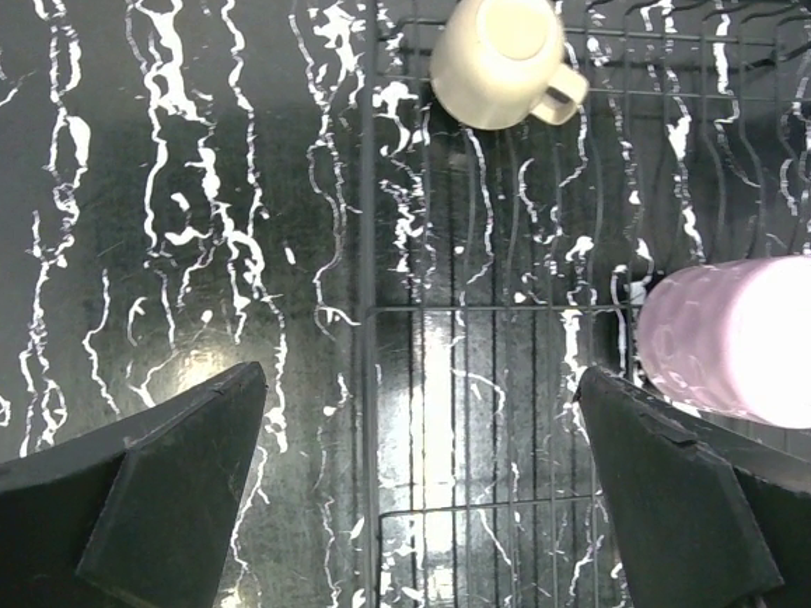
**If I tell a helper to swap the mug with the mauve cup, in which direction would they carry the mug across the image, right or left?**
Right

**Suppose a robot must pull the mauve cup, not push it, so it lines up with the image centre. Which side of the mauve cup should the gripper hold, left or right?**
Left

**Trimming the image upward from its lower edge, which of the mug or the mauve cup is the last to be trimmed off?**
The mug

